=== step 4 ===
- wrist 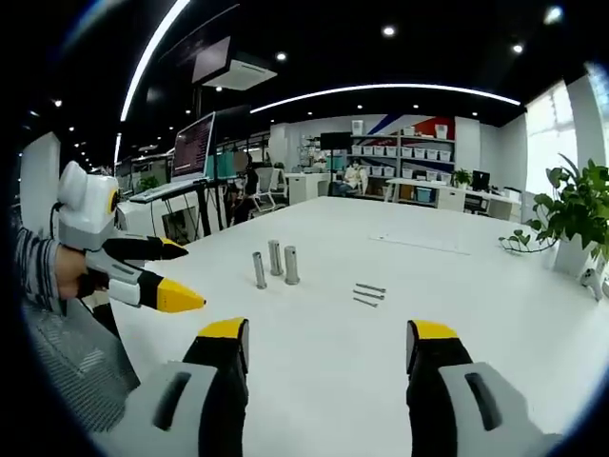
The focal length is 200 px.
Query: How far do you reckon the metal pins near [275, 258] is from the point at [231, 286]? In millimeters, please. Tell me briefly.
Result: 95 millimetres or so.
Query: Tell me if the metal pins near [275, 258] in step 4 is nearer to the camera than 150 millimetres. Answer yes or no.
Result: no
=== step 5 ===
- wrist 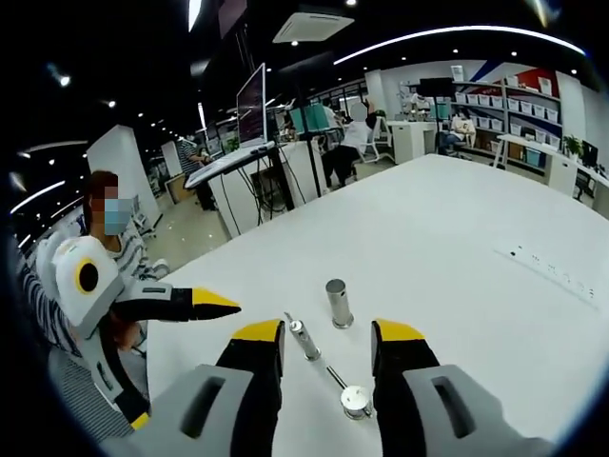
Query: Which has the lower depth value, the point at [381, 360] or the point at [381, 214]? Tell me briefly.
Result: The point at [381, 360], it seems.
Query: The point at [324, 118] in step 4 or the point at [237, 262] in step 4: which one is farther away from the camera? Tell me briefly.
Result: That's the point at [324, 118] in step 4.
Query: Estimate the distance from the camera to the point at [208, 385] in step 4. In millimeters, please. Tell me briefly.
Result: It's roughly 65 millimetres from the lens.
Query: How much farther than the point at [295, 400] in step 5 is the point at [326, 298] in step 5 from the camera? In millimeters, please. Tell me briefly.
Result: 112 millimetres.
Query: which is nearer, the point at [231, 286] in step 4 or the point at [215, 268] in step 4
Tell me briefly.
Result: The point at [231, 286] in step 4 is nearer the lens.
